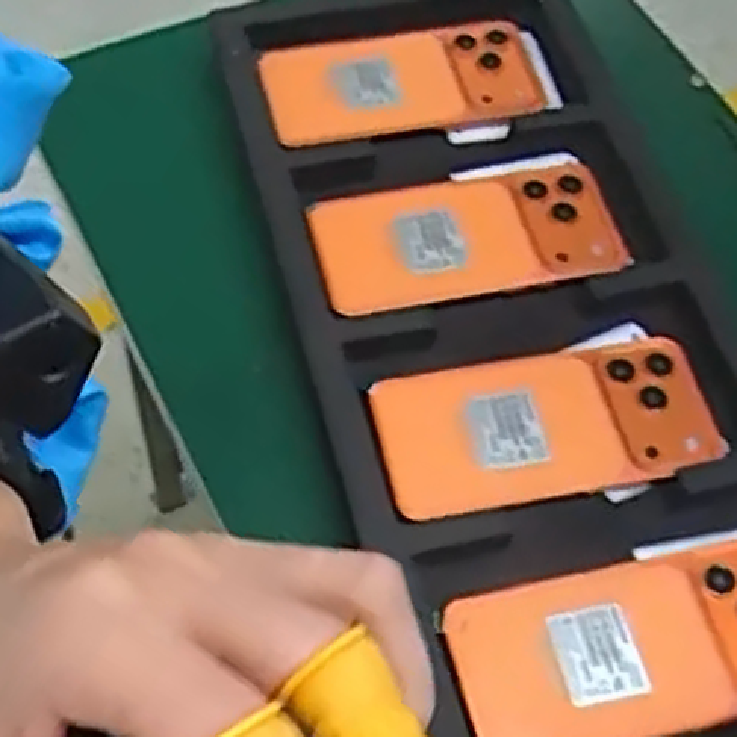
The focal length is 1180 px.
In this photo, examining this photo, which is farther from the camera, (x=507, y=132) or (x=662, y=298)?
(x=507, y=132)

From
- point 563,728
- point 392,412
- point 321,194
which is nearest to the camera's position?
point 563,728

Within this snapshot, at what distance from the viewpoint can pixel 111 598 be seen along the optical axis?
215 mm

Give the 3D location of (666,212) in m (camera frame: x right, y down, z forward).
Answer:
(0.159, -0.083, 0.635)

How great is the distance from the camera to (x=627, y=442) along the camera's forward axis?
573mm

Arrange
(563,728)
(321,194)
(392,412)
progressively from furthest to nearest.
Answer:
(321,194) → (392,412) → (563,728)

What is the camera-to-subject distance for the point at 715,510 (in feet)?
1.826

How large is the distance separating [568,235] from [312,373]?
162mm

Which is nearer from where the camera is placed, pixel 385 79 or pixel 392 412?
pixel 392 412

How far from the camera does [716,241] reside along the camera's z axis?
629mm

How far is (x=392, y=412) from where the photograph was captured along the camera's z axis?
577mm

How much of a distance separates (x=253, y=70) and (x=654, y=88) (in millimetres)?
235

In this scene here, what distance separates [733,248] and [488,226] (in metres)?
0.129

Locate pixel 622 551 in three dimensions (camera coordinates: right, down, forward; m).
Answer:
(0.117, 0.084, 0.551)

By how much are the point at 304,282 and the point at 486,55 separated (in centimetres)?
19.3

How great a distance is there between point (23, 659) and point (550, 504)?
1.217 feet

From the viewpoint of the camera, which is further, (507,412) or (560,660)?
(507,412)

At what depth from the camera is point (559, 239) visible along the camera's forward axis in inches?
24.99

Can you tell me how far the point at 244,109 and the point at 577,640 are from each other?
1.102 feet

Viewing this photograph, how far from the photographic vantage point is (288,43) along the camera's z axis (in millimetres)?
695

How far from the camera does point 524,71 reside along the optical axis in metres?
0.690

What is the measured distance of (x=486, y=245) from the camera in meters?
0.627

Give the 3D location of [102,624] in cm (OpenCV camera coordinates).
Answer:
(-4.8, 4.6, 21.3)
